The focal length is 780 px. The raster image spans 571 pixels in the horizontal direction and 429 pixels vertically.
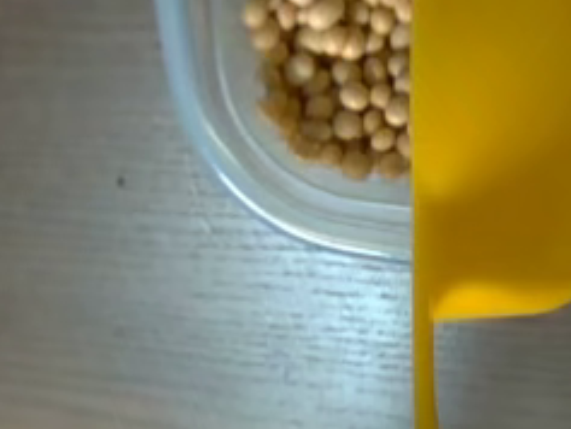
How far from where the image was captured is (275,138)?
0.568 feet

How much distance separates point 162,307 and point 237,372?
0.037m

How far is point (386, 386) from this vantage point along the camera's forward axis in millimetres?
284

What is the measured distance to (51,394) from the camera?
0.324 metres

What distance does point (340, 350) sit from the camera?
0.922ft

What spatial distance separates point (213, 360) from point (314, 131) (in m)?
0.145

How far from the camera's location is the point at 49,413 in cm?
33.1

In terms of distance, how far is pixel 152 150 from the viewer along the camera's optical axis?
258 mm

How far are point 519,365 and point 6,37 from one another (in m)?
0.195

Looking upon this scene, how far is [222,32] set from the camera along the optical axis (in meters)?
0.164

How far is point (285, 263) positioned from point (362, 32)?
11.6 cm

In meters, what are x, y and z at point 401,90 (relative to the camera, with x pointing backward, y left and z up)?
(-0.167, -0.025, 0.026)

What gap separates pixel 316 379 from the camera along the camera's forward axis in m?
0.291

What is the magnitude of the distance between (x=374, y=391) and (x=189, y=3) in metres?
0.176

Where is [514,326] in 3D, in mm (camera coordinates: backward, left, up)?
(-259, -79, -38)

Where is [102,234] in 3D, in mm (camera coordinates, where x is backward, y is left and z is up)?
(-279, 60, -7)

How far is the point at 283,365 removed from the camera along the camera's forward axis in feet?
0.952
